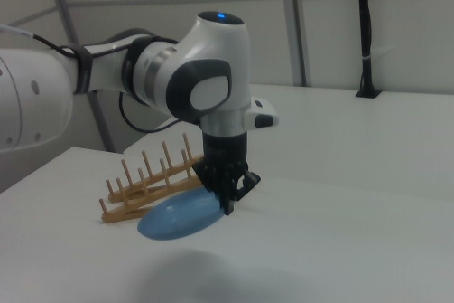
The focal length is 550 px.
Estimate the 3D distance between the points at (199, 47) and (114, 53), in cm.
12.6
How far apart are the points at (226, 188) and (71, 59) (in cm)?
34.1
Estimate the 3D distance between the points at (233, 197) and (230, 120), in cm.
16.5
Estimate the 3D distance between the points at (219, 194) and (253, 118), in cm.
17.2
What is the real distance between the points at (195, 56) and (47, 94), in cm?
23.2
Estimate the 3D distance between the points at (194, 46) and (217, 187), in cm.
28.6
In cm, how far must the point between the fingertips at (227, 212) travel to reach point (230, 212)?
1.7
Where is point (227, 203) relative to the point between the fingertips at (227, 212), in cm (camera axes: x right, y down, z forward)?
0.4, -1.5, -2.5
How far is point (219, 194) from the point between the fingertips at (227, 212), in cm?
4.6
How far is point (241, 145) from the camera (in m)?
0.912
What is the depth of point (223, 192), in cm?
99.3
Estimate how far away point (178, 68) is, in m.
0.745
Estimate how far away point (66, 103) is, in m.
0.615
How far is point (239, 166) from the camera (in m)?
0.934
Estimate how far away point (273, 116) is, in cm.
89.9
